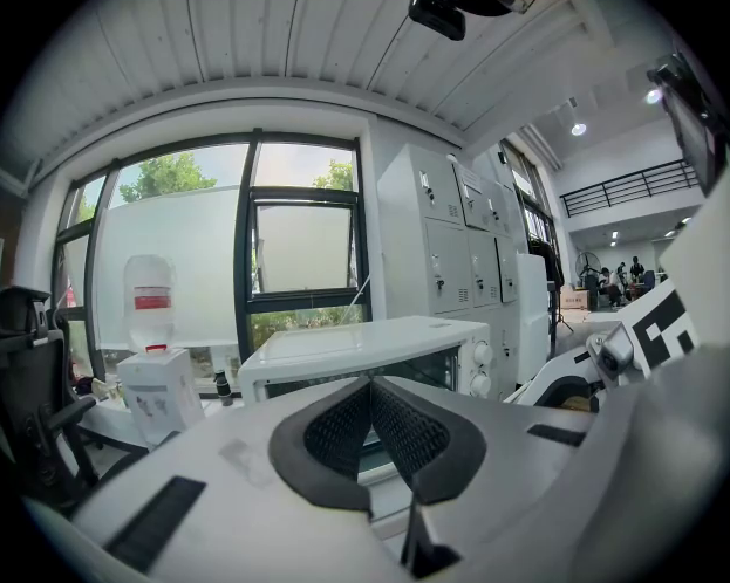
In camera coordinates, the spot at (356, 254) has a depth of 1370 millimeters.
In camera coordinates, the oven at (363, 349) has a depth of 237 millimeters.
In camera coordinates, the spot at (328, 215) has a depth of 1399 millimeters.
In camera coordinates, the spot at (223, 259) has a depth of 1053 millimeters.
